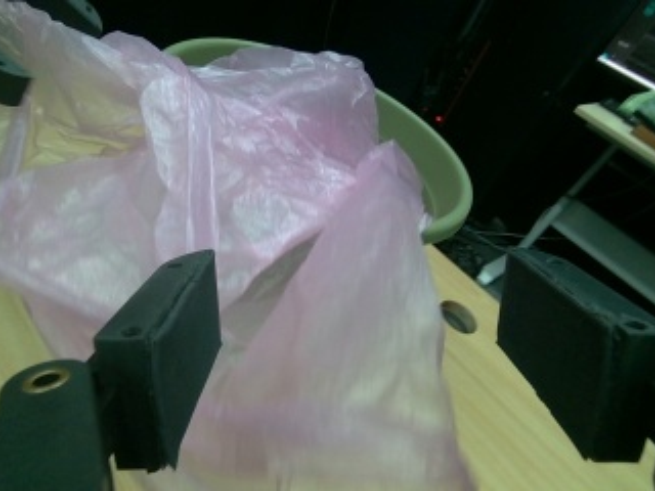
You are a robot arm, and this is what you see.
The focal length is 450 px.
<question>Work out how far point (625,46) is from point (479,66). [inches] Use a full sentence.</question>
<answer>The real-world distance between point (625,46) and point (479,66) is approximately 20.4 in.</answer>
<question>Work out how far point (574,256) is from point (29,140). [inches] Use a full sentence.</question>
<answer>The real-world distance between point (574,256) and point (29,140) is approximately 86.1 in.</answer>
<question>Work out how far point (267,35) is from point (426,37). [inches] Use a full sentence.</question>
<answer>The real-world distance between point (267,35) and point (426,37) is approximately 21.7 in.</answer>
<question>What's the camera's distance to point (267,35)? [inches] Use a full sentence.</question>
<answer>Measured from the camera, point (267,35) is 60.7 in away.</answer>
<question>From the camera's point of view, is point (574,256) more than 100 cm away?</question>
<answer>Yes.</answer>
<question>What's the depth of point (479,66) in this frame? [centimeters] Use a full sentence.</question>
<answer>From where the picture was taken, point (479,66) is about 186.6 cm away.</answer>
